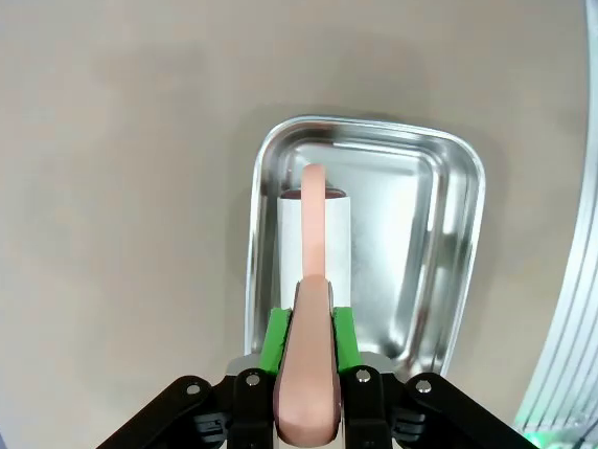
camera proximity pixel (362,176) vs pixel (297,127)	pixel (297,127)
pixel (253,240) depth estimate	200 millimetres
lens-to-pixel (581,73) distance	224 millimetres
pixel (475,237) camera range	197 millimetres
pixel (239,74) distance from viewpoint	240 millimetres
